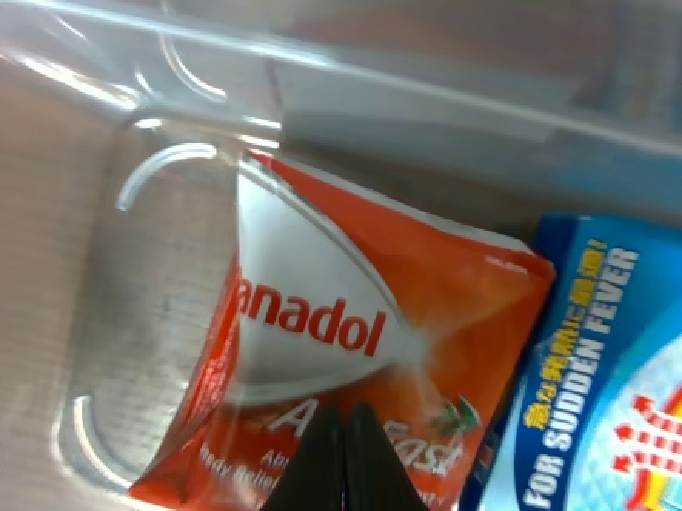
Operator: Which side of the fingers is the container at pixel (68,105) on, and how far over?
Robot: left: 7.6 cm
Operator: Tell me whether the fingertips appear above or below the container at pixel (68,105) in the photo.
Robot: below
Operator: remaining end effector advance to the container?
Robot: 7.0 cm
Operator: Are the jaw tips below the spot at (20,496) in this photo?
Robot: no
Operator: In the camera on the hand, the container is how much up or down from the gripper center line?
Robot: up: 5.3 cm
